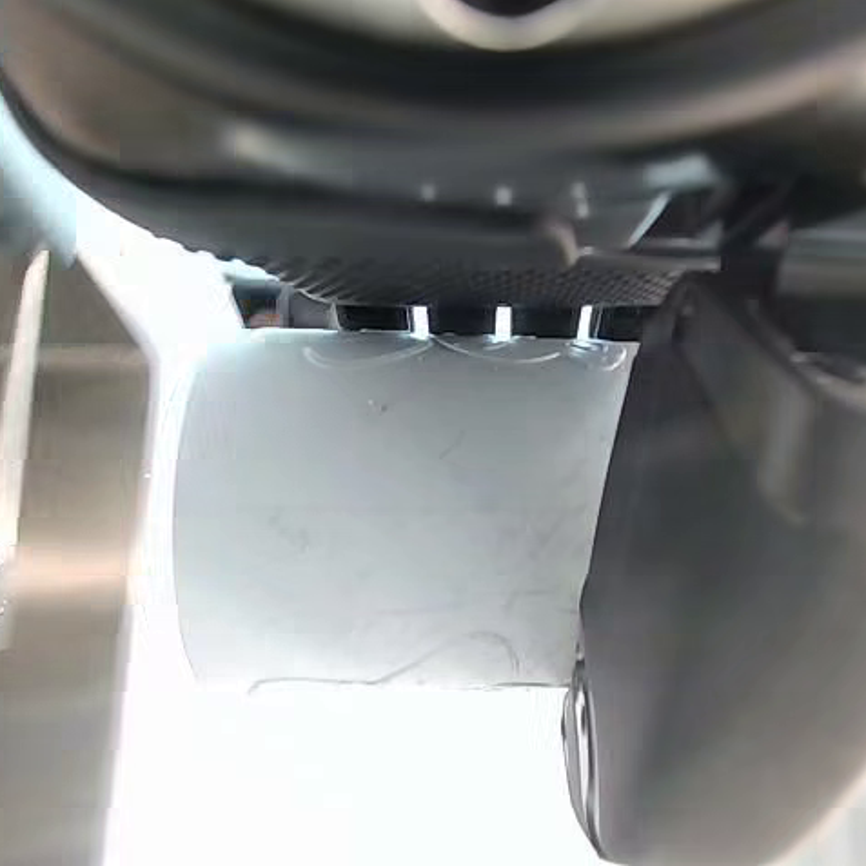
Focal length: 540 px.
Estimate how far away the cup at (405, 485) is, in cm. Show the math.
Real size: about 5.4 cm
Edge pixels: (405, 333), (405, 685)
Apparent size = 685 - 333 = 352 px
Depth = focal length * real size / apparent size = 540 * 5.4 / 352 = 8.3 cm
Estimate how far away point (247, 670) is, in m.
0.078
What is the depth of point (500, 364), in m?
0.086
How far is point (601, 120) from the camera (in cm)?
4.2
